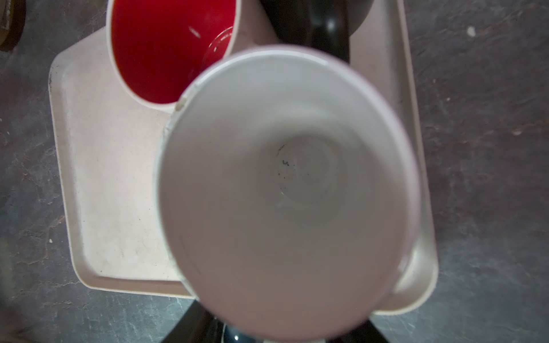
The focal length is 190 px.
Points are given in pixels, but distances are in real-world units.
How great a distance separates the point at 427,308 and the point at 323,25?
0.18 m

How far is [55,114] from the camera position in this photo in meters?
0.24

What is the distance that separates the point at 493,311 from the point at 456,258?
3.6 cm

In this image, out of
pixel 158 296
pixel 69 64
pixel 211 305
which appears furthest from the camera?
pixel 69 64

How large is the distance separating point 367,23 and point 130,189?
0.27m

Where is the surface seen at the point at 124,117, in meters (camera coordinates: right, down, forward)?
(-0.167, -0.054, 0.220)

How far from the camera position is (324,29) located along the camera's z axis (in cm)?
7.6

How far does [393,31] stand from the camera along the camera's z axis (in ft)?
0.43

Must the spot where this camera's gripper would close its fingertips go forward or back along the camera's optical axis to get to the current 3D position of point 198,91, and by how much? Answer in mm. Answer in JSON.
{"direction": "back", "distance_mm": 35}

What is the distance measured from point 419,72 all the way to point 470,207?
0.09m

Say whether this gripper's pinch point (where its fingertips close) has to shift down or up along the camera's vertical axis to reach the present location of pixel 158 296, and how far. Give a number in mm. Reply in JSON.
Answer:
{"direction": "down", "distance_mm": 86}

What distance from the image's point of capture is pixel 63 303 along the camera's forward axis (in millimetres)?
279

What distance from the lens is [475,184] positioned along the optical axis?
0.12 m

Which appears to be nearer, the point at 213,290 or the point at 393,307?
the point at 213,290

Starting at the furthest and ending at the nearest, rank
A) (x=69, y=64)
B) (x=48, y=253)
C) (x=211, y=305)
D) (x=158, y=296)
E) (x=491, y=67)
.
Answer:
1. (x=48, y=253)
2. (x=69, y=64)
3. (x=158, y=296)
4. (x=491, y=67)
5. (x=211, y=305)

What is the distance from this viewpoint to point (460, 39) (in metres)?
0.12

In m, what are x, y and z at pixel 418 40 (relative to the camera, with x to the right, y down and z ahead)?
(0.101, -0.081, 0.132)

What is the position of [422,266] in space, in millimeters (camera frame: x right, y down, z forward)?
(102, 62, 130)

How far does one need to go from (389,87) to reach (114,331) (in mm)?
391

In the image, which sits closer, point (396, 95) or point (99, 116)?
point (396, 95)

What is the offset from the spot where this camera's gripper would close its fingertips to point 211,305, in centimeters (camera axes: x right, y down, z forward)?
(-2.0, -0.9, -3.2)

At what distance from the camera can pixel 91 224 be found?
0.808ft

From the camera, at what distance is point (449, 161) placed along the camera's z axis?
12.8 cm

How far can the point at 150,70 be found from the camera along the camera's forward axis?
12.3 centimetres

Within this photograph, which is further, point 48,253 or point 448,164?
point 48,253

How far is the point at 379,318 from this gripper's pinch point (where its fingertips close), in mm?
110

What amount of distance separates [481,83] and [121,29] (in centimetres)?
22.1
